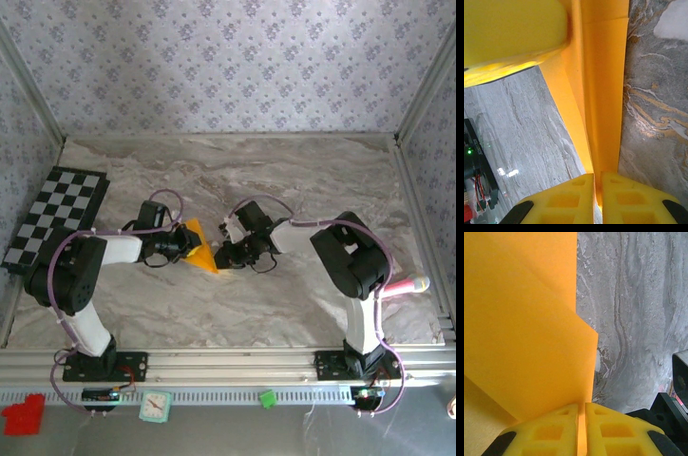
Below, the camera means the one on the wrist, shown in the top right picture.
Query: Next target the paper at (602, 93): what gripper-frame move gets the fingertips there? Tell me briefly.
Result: Should be 0.2 cm to the right, 4.4 cm up and 0.9 cm forward.
